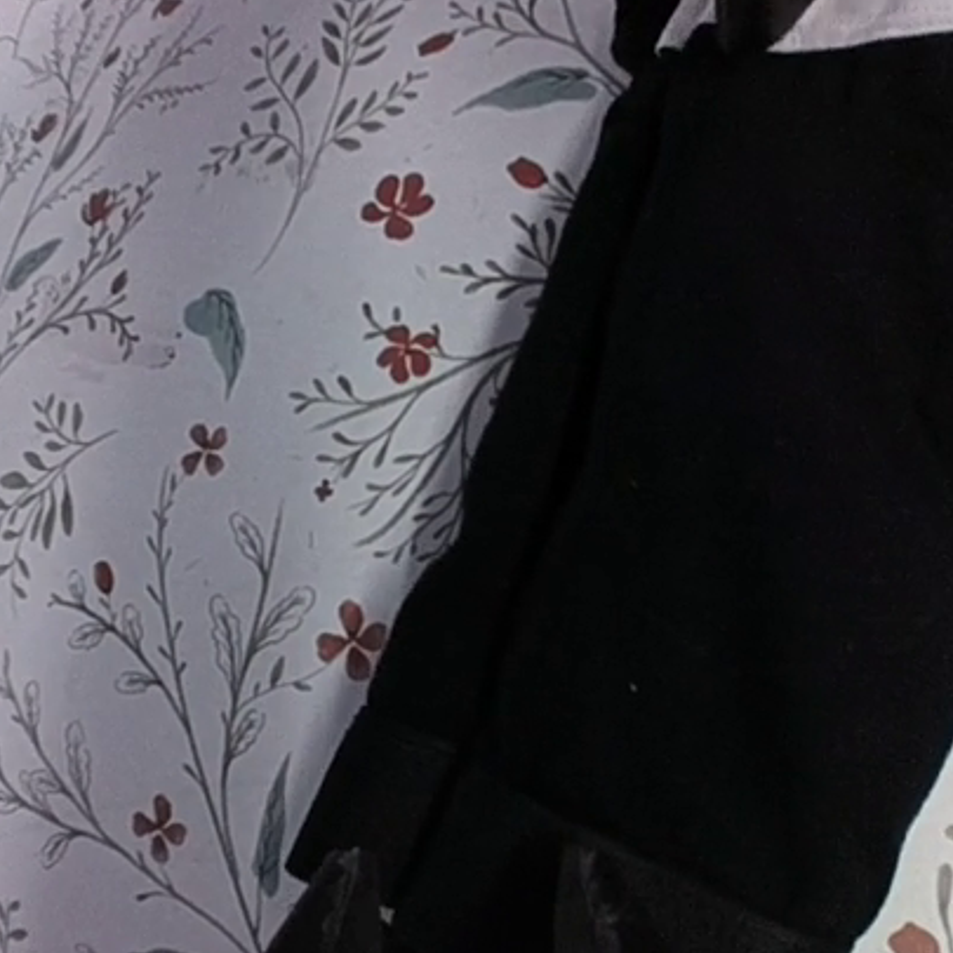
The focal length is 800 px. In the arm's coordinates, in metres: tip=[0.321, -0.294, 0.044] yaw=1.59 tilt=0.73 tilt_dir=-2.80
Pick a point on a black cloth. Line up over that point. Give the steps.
Black cloth: at (721, 601)
Going straight down, the gripper lands at: (518, 839)
Gap right in the image ≈ 0.033 m
Gap up in the image ≈ 0.037 m
Image right, in the arm's axes = (cos(yaw), sin(yaw)) = (cos(1.59), sin(1.59)) = (-0.019, 1.000)
Image up, in the arm's axes = (-sin(yaw), cos(yaw)) = (-1.000, -0.019)
Move = gap right * image right + gap up * image up = 0.033 * (-0.019, 1.000) + 0.037 * (-1.000, -0.019) = (-0.038, 0.032) m
Goal = tip + move = (0.321, -0.294) + (-0.038, 0.032) = (0.283, -0.262) m
Distance to move = sqrt((-0.038)^2 + 0.032^2) = 0.050 m
Already lined up (within 0.02 m)? 0.050 >= 0.02, so no
